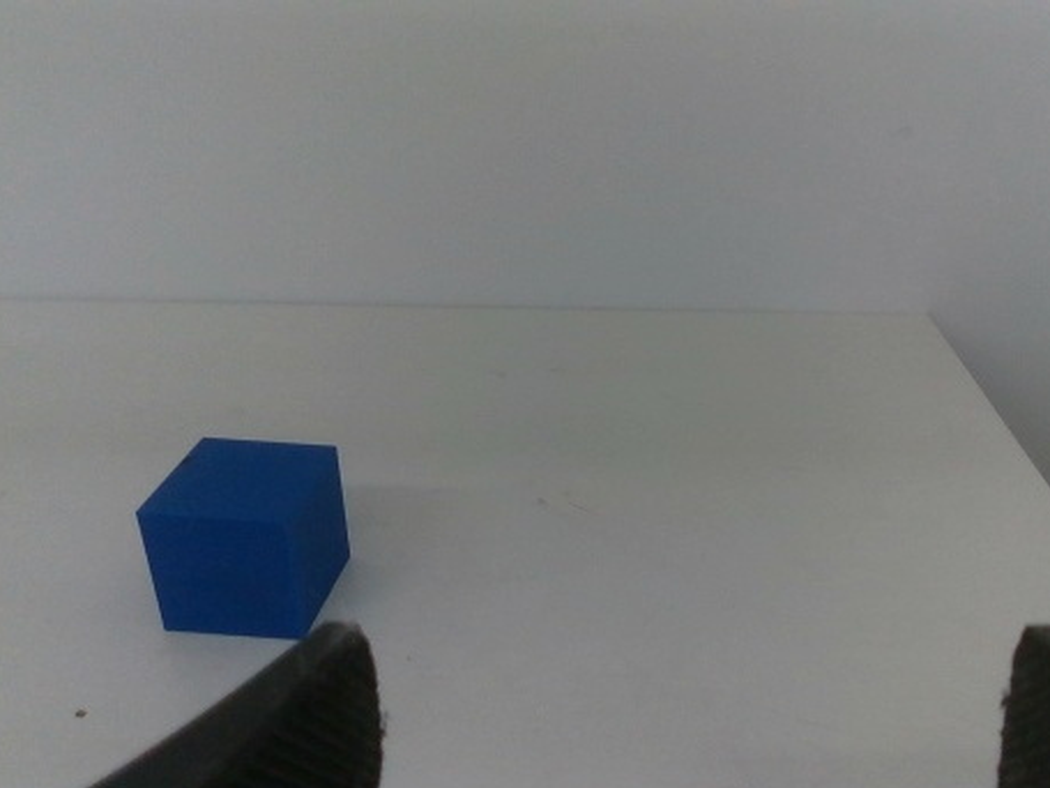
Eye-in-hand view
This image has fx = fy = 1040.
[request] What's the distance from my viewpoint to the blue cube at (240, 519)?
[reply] 34.8 cm
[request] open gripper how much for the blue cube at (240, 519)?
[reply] 7.4 cm
